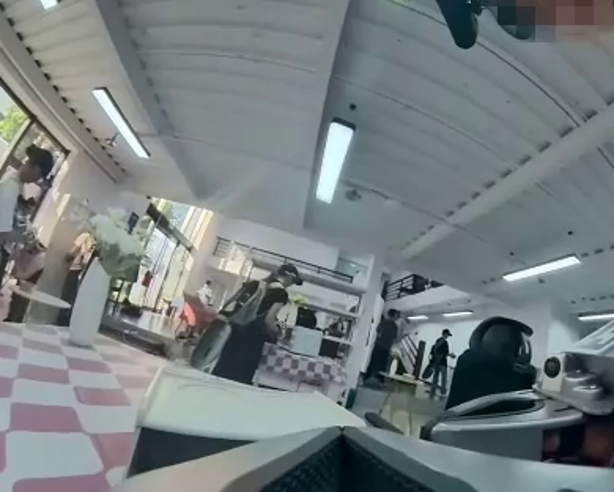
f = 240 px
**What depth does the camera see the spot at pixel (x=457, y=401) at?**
around 58.7 cm

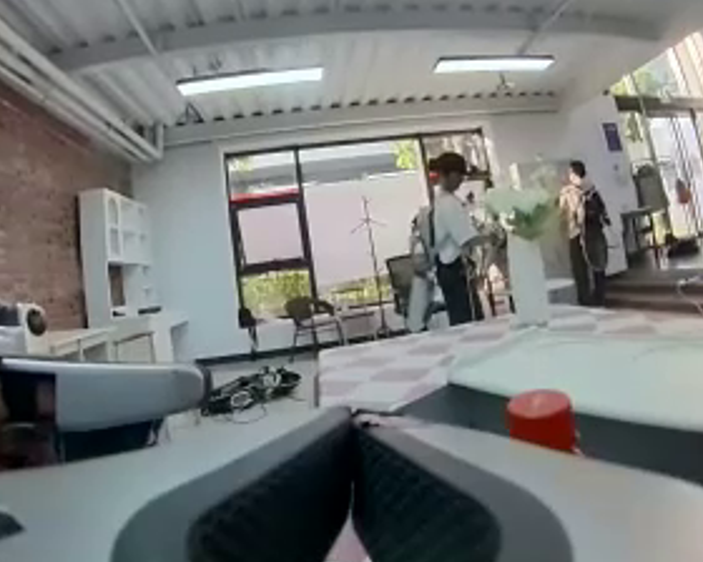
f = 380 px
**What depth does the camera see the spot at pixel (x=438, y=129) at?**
around 441.8 cm

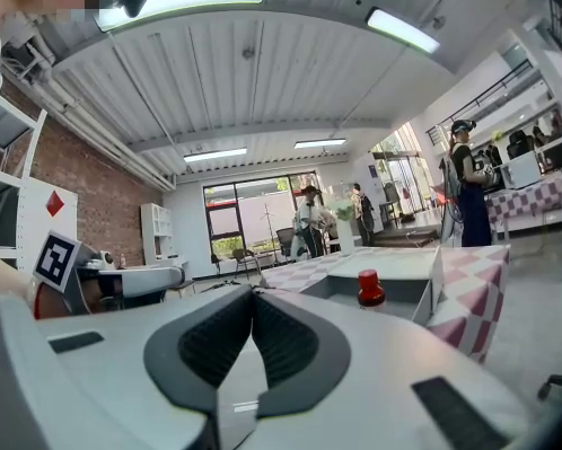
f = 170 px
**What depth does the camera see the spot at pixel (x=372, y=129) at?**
around 333.7 cm

